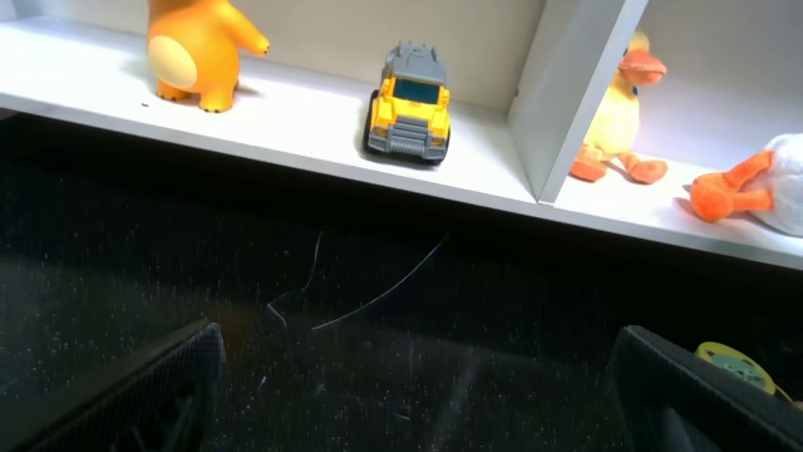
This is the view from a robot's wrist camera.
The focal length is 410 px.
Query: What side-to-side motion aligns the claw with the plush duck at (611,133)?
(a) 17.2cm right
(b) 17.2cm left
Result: a
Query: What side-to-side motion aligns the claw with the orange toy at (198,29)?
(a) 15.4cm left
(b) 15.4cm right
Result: a
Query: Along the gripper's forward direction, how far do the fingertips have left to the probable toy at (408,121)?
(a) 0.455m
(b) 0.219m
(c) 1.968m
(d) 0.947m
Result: b
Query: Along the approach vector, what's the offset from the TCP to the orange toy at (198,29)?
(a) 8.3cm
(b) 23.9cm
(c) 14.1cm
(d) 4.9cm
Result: b
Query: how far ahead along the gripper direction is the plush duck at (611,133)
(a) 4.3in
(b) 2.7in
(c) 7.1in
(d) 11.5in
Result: d
